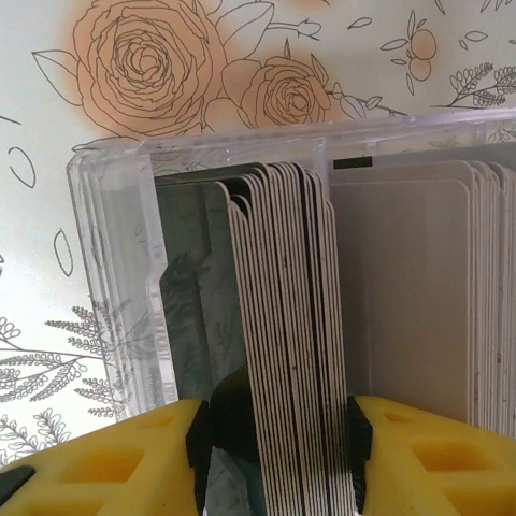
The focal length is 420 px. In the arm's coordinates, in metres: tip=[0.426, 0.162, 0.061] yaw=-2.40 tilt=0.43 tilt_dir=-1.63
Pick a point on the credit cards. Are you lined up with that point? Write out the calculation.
Credit cards: at (285, 343)
Going straight down, the gripper lands at: (278, 417)
Gap right in the picture ≈ -0.003 m
Gap up in the picture ≈ 0.022 m
Picture right, in the arm's axes = (cos(yaw), sin(yaw)) = (cos(-2.40), sin(-2.40)) = (-0.737, -0.675)
Picture up, in the arm's axes = (-sin(yaw), cos(yaw)) = (0.675, -0.737)
Move = gap right × picture right + gap up × picture up = -0.003 × (-0.737, -0.675) + 0.022 × (0.675, -0.737) = (0.017, -0.014) m
New position = tip + move = (0.426, 0.162) + (0.017, -0.014) = (0.443, 0.148) m
Distance to move = √(0.017² + (-0.014)²) = 0.022 m
Lined up (within 0.02 m)? 0.022 ≥ 0.02, so no
